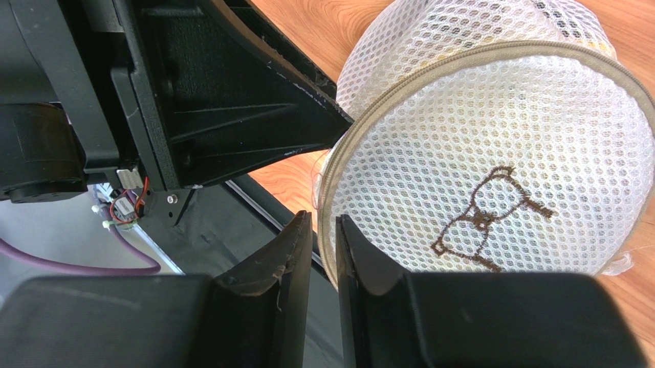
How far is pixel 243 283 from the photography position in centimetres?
7.1

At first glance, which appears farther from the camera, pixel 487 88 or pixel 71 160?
pixel 71 160

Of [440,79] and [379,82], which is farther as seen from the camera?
[379,82]

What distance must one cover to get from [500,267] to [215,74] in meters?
0.162

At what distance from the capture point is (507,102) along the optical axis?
5.71 inches

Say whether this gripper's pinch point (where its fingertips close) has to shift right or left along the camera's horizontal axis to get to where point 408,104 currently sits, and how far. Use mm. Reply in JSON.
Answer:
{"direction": "right", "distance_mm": 39}

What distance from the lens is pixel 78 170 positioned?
0.955 feet

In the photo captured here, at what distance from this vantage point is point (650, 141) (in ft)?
0.467

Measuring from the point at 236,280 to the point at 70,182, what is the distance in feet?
0.974

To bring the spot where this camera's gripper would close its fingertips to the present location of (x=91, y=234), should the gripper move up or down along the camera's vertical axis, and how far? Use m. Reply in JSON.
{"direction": "down", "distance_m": 0.052}

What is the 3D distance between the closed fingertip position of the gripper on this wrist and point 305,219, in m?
0.016

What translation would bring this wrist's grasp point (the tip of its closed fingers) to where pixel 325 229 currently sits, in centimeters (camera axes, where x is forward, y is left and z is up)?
(1.3, -0.2, -0.6)

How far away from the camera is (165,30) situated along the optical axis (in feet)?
0.316

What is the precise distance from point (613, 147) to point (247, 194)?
27.9 cm

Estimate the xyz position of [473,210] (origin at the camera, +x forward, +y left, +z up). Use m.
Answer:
(0.162, -0.074, -0.014)

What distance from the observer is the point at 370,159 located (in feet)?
0.522

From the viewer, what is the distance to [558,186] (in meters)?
0.154

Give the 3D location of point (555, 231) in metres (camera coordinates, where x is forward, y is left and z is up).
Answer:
(0.159, -0.113, -0.023)

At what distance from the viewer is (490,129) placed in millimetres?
150

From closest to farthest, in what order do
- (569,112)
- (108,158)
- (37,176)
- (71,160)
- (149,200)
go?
(108,158)
(569,112)
(37,176)
(71,160)
(149,200)

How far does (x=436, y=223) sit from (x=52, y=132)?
31.4cm

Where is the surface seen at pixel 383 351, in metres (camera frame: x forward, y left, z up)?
(0.051, -0.009, -0.026)

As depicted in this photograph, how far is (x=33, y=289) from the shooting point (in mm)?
34

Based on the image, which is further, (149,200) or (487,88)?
(149,200)

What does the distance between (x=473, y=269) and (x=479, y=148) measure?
0.064 meters

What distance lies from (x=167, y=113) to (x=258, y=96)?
32 millimetres

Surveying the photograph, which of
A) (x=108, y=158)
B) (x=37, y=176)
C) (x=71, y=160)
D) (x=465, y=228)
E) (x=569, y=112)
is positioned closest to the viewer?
(x=108, y=158)
